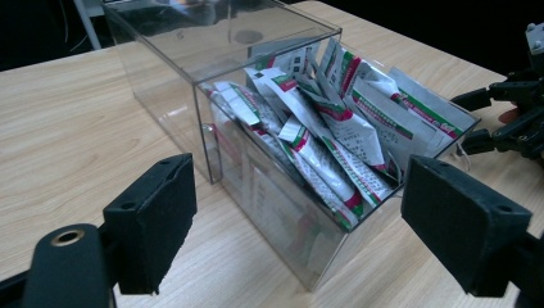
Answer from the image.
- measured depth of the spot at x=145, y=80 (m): 0.273
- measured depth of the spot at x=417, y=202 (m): 0.088
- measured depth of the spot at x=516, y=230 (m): 0.061
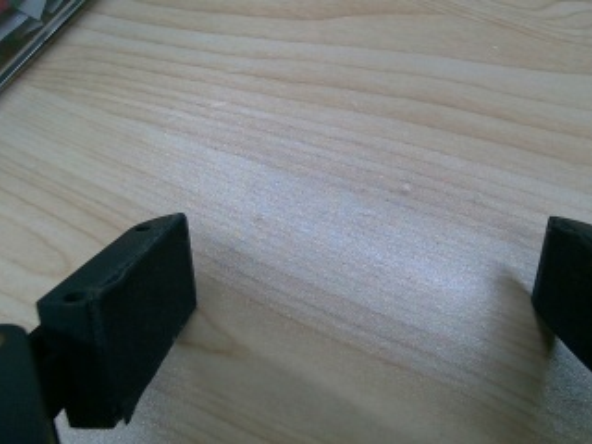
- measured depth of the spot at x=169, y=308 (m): 0.084
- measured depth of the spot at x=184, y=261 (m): 0.091
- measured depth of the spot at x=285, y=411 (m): 0.095
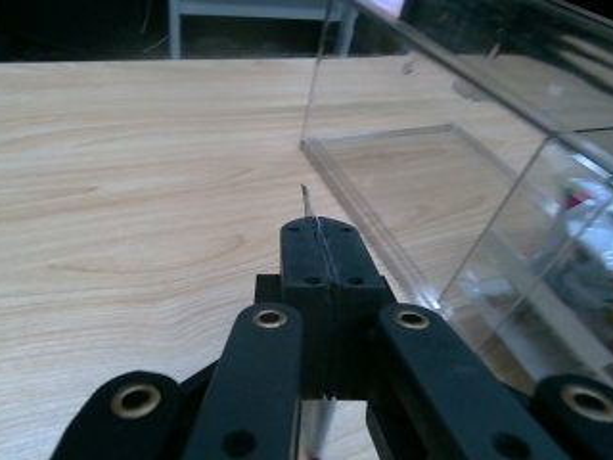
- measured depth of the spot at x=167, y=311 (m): 0.189
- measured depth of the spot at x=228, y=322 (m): 0.191
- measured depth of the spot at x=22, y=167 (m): 0.237
